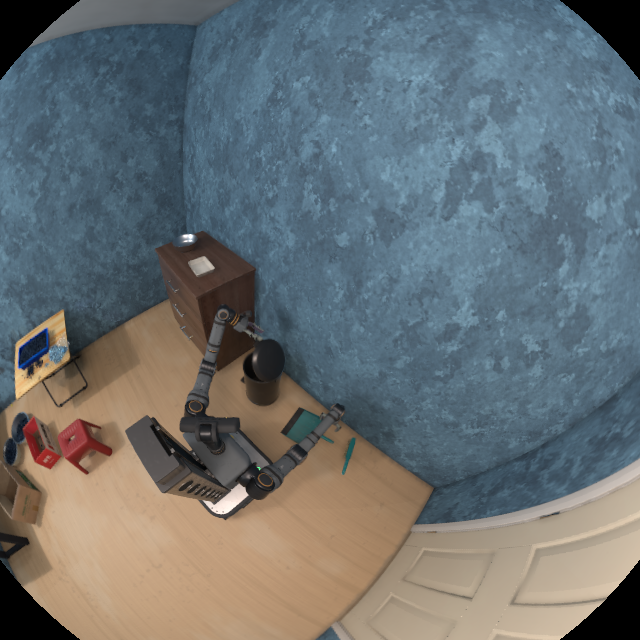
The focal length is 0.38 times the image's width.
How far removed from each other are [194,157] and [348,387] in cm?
189.9

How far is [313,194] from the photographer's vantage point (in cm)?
89.6

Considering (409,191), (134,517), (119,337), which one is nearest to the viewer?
(409,191)

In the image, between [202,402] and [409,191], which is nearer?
[409,191]

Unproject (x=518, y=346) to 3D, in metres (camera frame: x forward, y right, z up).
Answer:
(0.630, 0.684, -0.091)

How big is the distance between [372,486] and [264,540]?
77.7 centimetres

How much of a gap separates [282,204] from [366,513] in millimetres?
1838

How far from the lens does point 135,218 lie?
1386 mm

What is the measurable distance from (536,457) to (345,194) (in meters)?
1.397

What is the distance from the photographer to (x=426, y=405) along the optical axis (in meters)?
1.037

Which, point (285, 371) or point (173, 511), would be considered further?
point (285, 371)

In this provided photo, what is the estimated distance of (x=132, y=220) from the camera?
137.3 centimetres

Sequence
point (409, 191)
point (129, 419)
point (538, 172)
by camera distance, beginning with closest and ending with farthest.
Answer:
point (538, 172) → point (409, 191) → point (129, 419)

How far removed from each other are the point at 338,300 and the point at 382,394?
555 mm

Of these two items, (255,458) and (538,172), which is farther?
(255,458)

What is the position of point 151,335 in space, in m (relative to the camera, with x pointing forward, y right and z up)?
(1.775, -1.495, -0.138)

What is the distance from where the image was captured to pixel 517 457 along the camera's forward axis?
2.514 ft

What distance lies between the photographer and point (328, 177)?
813 millimetres

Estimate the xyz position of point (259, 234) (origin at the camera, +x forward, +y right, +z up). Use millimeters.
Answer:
(1236, -331, 468)

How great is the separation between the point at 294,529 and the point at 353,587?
0.564 m

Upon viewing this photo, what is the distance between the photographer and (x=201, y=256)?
1.396 m

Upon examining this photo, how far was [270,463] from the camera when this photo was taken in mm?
1121

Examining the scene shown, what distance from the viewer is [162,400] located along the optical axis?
1.425 meters
